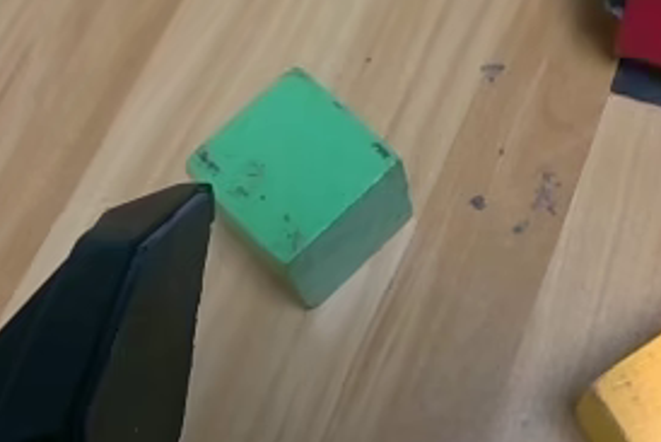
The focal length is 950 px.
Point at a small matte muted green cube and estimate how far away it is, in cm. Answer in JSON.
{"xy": [302, 175], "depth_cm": 23.4}
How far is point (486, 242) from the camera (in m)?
0.268
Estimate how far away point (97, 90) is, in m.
0.295
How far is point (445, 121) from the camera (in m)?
0.284
